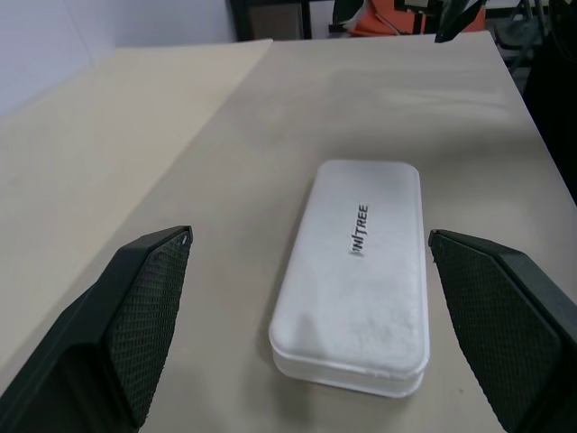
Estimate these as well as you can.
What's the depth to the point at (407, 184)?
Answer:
26.4 centimetres
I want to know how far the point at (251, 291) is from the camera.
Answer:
23.1 centimetres
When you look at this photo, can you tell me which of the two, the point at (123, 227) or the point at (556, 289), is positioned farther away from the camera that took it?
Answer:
The point at (123, 227)
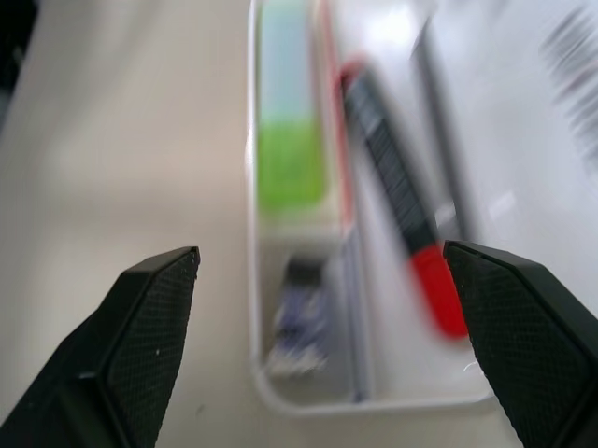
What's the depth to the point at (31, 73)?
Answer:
17.8 centimetres
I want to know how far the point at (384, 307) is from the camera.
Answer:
13.6 centimetres
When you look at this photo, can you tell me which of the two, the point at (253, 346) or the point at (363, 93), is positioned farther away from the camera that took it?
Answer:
The point at (363, 93)
